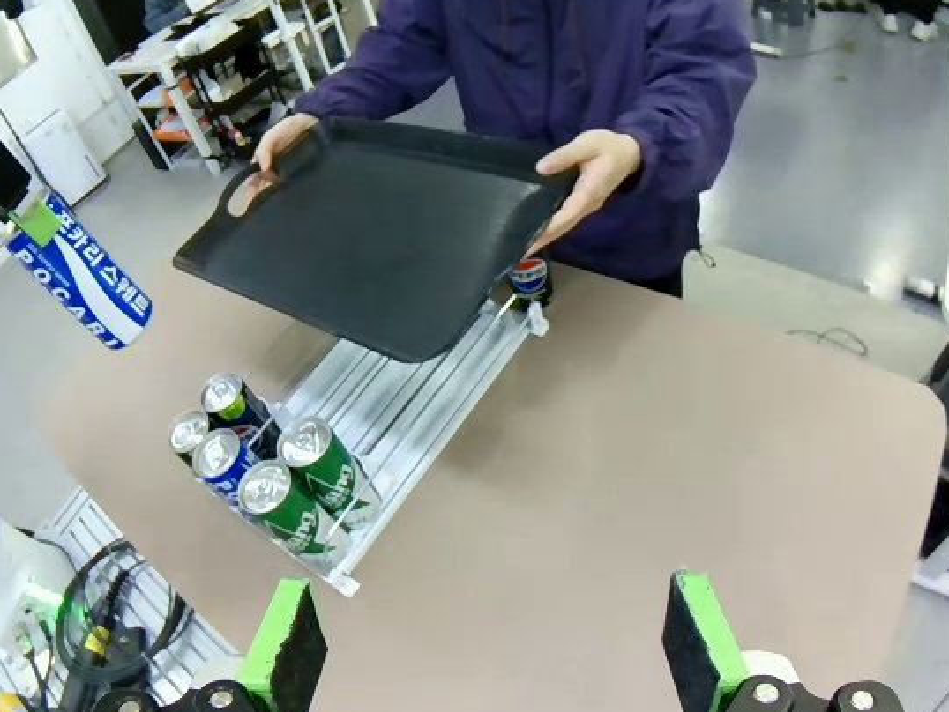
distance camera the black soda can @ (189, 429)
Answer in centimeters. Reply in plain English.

Maybe 59.6 cm.

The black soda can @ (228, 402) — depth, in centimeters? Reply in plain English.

Somewhere near 60.6 cm.

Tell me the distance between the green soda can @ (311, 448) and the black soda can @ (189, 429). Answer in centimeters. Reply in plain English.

roughly 16.7 cm

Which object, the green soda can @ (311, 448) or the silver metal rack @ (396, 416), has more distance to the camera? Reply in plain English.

The farther one is the silver metal rack.

